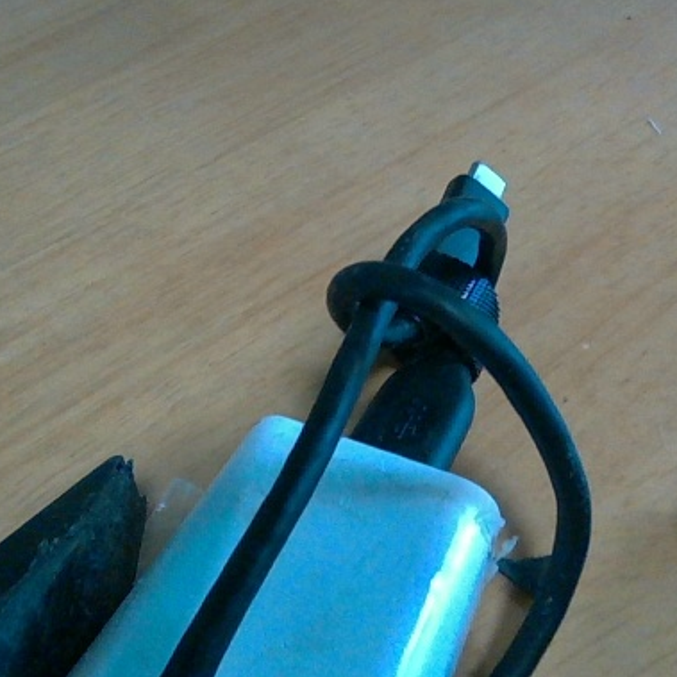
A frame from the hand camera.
(1) Need depth of the charger at x=352, y=622 from the camera. In mm, please.
Solution: 79
